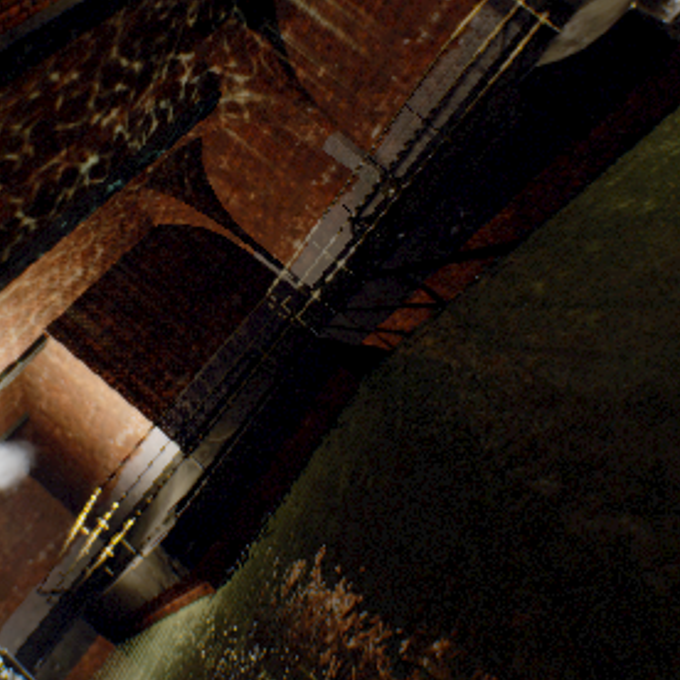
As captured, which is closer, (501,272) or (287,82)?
(501,272)

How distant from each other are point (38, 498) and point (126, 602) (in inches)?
330

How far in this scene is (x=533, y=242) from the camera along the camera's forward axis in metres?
10.7

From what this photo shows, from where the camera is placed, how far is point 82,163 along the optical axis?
11.5 m

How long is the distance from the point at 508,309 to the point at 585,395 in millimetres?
1887

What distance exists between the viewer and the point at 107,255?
54.7ft

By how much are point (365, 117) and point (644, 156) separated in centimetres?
590

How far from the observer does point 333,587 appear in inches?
558

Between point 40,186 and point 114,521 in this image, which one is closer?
point 40,186

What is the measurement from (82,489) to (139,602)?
647cm

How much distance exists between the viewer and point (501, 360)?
13727mm

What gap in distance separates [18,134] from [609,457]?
33.1ft

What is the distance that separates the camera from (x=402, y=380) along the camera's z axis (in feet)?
51.1

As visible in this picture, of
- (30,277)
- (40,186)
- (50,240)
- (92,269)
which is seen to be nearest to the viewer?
(40,186)

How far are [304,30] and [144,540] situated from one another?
35.2 ft

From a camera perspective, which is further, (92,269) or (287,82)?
(92,269)

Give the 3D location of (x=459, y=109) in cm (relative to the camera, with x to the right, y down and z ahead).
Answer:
(197, -393, 1311)

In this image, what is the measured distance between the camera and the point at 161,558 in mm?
13672

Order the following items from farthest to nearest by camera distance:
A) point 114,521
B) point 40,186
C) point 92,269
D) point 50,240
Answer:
1. point 114,521
2. point 92,269
3. point 50,240
4. point 40,186

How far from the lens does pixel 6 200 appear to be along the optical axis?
10.3 metres

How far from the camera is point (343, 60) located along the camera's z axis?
44.8 ft

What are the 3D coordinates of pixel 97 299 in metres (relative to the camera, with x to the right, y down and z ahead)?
(-5.33, -0.94, 16.77)

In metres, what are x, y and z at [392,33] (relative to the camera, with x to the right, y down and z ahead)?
(0.87, -5.18, 12.76)
